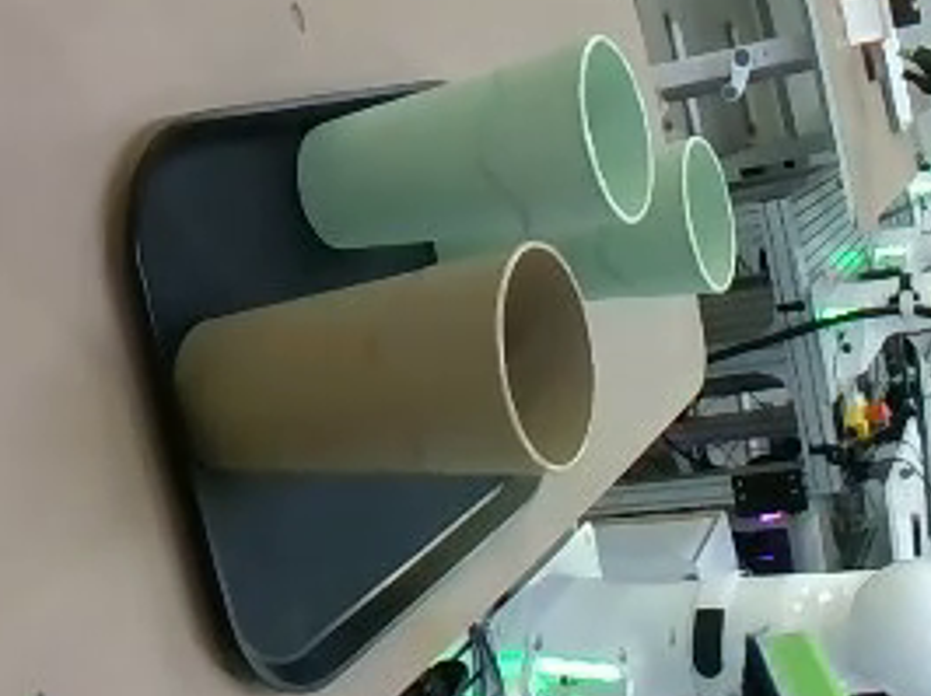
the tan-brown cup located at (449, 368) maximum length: 16.5 centimetres.
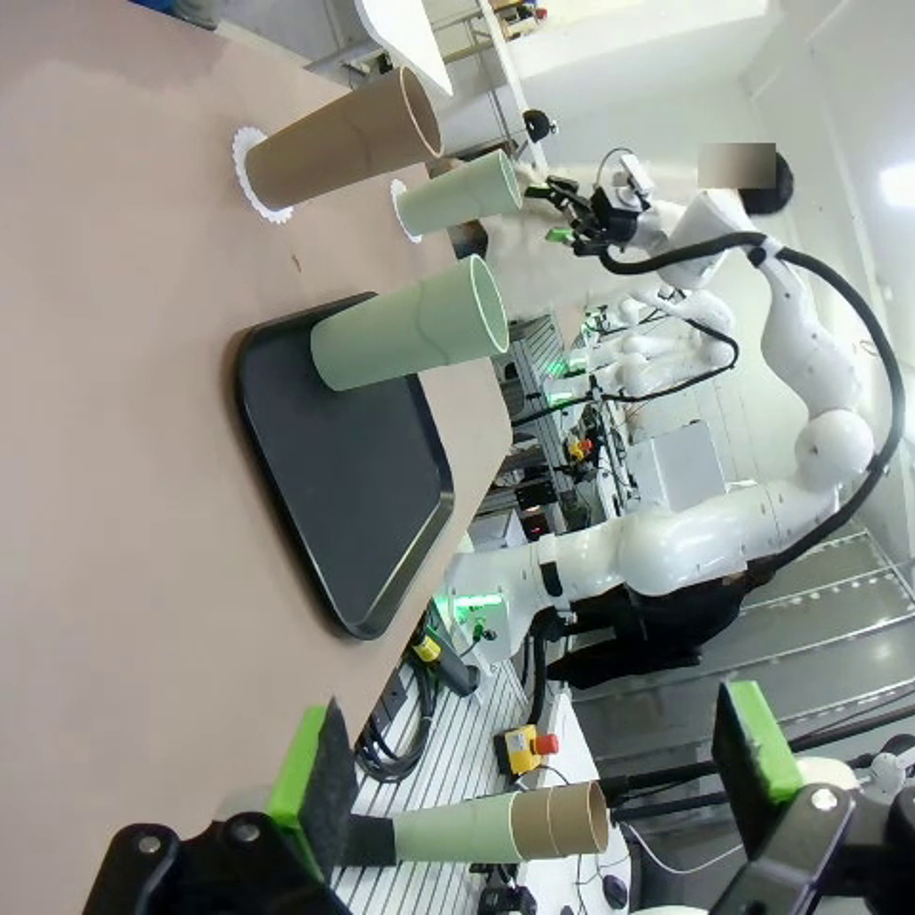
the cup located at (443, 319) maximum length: 17.0 centimetres.
